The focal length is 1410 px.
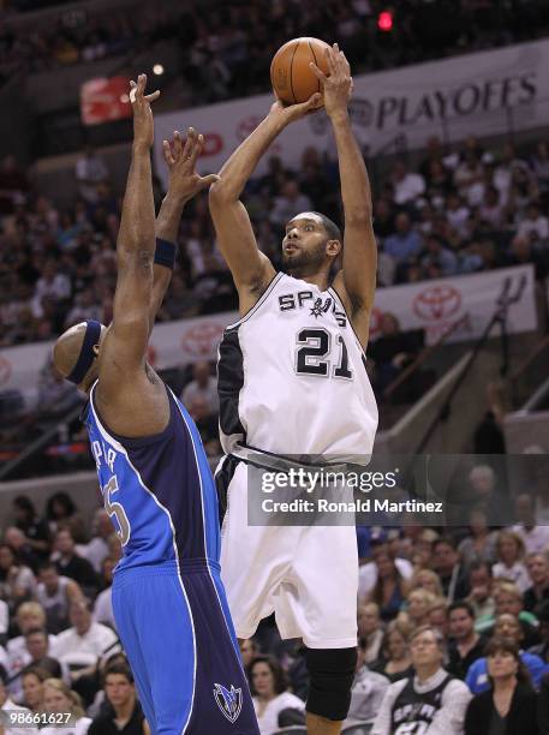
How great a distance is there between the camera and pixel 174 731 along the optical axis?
201 inches

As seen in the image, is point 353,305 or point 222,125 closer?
point 353,305

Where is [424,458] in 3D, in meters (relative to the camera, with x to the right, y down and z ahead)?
(0.82, 0.49, 7.68)

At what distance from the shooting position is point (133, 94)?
546cm

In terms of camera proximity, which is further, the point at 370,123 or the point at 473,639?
the point at 370,123

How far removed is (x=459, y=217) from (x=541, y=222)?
124cm

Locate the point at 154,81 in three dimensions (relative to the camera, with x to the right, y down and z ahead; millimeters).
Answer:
(-1934, -4613, 22672)

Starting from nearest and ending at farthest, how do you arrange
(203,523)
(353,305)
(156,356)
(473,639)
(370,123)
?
(203,523) → (353,305) → (473,639) → (156,356) → (370,123)

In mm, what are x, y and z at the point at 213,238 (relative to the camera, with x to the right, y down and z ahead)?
(-780, -1644, 17922)

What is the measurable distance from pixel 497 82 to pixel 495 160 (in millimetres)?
1416

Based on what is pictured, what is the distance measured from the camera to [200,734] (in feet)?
16.7

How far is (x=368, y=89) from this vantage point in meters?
18.5

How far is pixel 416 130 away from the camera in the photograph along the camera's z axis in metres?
18.4

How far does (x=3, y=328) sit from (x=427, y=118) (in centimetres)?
614

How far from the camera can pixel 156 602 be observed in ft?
17.2

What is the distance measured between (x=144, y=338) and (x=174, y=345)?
1036 centimetres

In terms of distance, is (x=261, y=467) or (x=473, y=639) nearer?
(x=261, y=467)

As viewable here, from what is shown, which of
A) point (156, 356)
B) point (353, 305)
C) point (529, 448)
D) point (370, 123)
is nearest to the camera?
point (353, 305)

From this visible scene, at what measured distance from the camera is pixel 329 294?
249 inches

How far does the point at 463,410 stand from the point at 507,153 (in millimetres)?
3667

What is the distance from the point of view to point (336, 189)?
17844mm

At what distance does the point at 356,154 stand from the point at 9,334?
481 inches

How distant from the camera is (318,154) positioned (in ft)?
60.9
